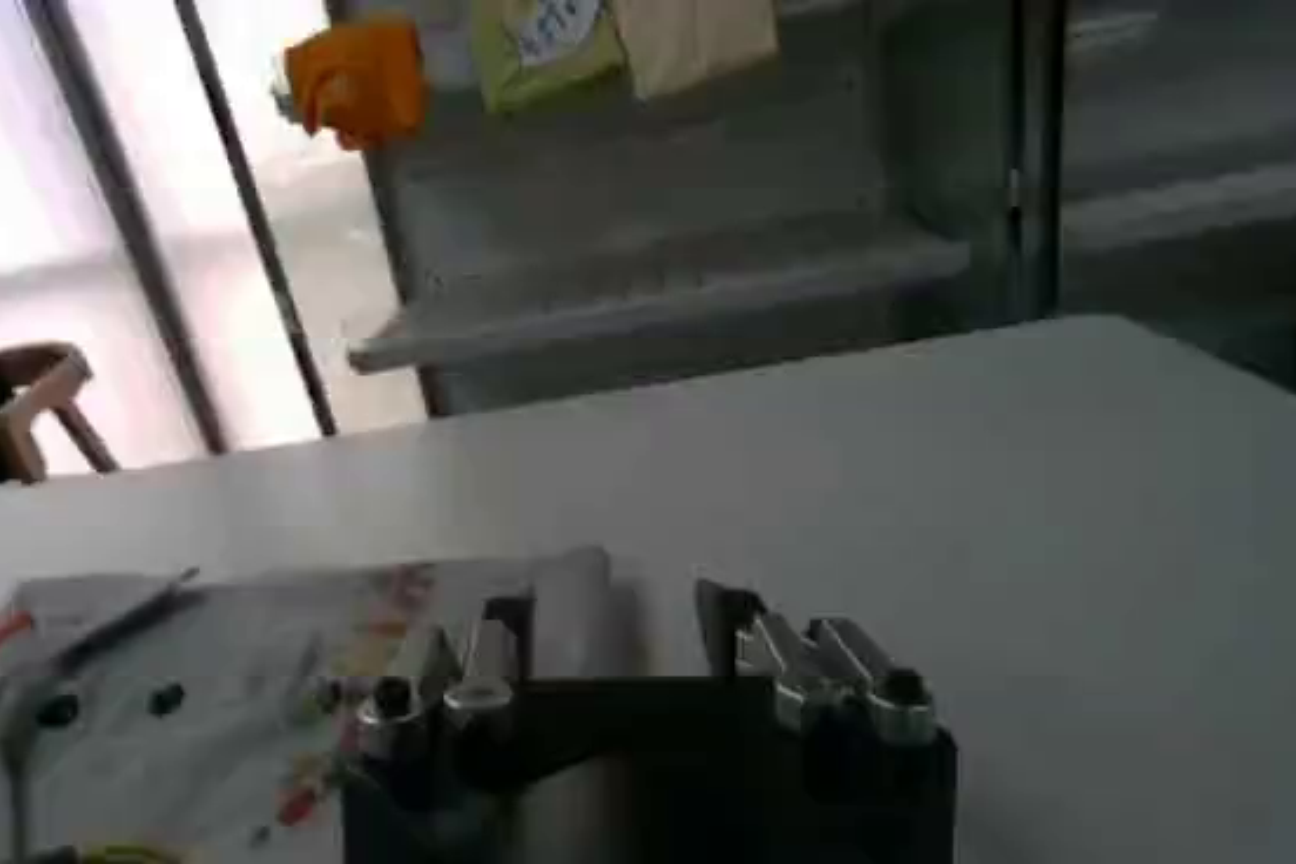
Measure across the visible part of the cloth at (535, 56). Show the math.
Actual size ≈ 19.2 cm
Edges: (475, 56), (623, 56)
Size in pixels = 623 − 475 = 148 px
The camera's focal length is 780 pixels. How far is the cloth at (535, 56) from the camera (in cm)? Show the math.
Depth = focal length × actual size / size in pixels = 780 × 19.2 / 148 = 101.2 cm
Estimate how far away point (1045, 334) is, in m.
0.538
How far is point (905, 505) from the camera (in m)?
0.370
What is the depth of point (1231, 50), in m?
1.239
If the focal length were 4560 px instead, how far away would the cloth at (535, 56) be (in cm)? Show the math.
Depth = focal length × actual size / size in pixels = 4560 × 19.2 / 148 = 591.6 cm
